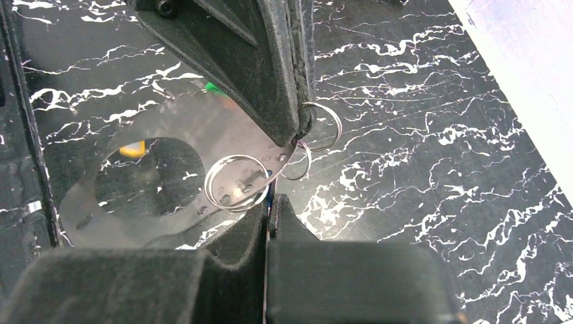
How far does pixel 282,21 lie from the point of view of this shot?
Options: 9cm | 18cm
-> 9cm
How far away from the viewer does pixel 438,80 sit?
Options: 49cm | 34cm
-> 49cm
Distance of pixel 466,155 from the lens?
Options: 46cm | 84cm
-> 46cm
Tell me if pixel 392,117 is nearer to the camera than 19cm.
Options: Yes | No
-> No
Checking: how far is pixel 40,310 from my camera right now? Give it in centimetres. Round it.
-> 3cm
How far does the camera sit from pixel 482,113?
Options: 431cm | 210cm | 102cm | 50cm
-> 50cm
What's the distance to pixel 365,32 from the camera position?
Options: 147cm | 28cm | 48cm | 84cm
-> 48cm
